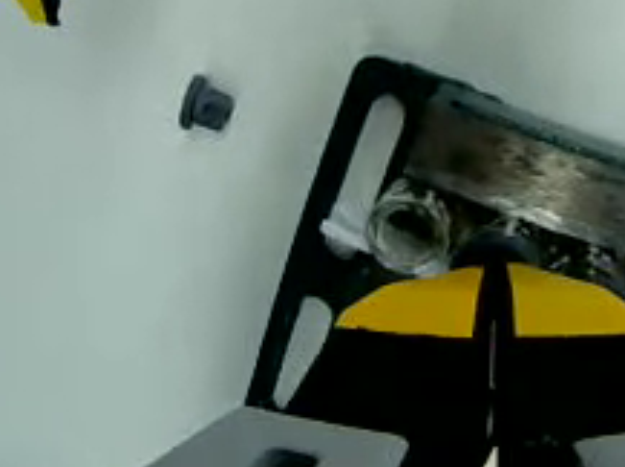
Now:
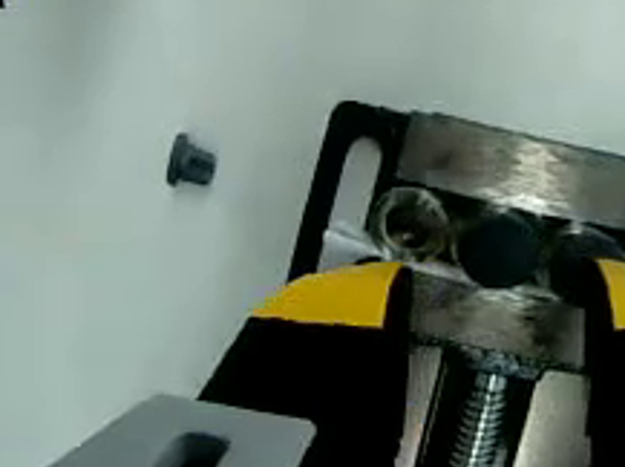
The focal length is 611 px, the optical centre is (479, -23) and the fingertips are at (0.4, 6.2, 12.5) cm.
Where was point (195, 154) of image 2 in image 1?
[211, 98]
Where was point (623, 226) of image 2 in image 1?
out of view
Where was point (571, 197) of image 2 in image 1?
[592, 217]
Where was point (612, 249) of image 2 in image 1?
[614, 278]
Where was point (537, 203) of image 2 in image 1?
[553, 219]
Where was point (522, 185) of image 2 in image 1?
[540, 199]
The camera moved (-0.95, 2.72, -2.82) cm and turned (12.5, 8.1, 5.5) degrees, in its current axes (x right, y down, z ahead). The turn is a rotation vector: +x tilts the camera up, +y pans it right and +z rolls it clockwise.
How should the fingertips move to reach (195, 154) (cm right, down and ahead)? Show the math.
Match in image 1: (211, 98)
Lens distortion: large, but it mostly cancels out here
Corrected for the turn = (211, 98) rotated by (-12.5, -8.1, -5.5) degrees = (95, 297)
Shift in y = 297 - 154 = 143 px
Pixels from centre = 297 - (-23) = 320 px
Depth = (focal length · move down - pixels from centre · move ahead) / shift = (611 · 2.72 - 320 · (-2.82)) / 143 = (1661.92 - (-902.4)) / 143 = 2564.32 / 143 = 17.9 cm
Right of the camera ≈ -9.3 cm
Down from the camera ≈ 5.8 cm
Offset = (right, down, depth) - fingertips = (-9.3, 5.8, 17.9) - (0.4, 6.2, 12.5) = (-9.7, -0.4, 5.4) cm
Between the fingers? no
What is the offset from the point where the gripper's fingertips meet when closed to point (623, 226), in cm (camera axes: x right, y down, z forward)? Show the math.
Match in image 1: out of view, so can't triangulate
Depth by eye ≈ 15.0 cm
Right of the camera ≈ 3.8 cm
Down from the camera ≈ 6.6 cm
Offset = (right, down, depth) - fingertips = (3.8, 6.6, 15.0) - (0.4, 6.2, 12.5) = (3.4, 0.4, 2.5) cm
Between the fingers? no
